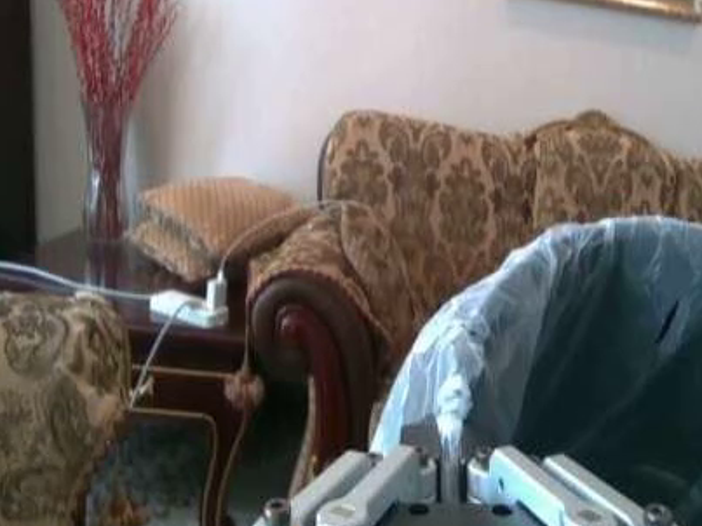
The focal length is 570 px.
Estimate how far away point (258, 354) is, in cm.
144.7
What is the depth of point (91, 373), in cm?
93.3
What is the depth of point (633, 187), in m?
2.088
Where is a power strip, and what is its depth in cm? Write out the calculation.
Location: (195, 314)
Endpoints: (150, 297), (225, 321)
Size in the image = sqrt((225 - 150)**2 + (321 - 297)**2) = 79 px
Physical size ~ 21.8 cm
Distance = focal length * physical size / size in the image = 570 * 21.8 / 79 = 157.3 cm
